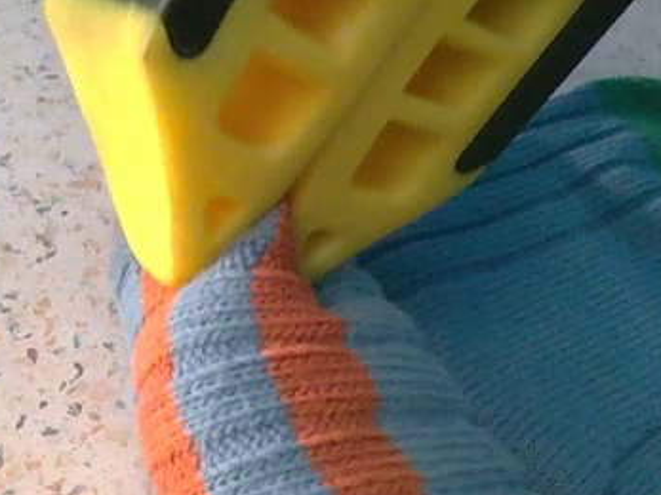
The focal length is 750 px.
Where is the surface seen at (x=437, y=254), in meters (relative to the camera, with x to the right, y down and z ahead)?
(0.022, 0.002, 0.158)

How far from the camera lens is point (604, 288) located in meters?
0.16

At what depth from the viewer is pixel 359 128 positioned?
88mm

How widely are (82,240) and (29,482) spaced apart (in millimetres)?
53

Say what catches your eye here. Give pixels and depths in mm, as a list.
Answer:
- teal-green sock [616,284]: 166 mm

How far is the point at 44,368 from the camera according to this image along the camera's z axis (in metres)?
0.13

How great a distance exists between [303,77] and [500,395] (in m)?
0.08

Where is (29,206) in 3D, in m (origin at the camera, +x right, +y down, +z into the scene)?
(-0.063, -0.008, 0.156)

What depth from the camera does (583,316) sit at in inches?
6.23

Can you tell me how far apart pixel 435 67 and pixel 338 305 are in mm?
31

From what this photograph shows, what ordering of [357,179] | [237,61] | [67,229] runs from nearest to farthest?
[237,61]
[357,179]
[67,229]

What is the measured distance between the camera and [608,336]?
6.17 inches

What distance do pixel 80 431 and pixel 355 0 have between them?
8.7 centimetres

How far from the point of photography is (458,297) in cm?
15.3

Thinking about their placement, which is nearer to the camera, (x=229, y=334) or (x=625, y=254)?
(x=229, y=334)

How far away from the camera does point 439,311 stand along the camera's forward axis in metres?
0.15

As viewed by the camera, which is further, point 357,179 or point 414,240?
point 414,240

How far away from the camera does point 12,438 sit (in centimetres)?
12.2
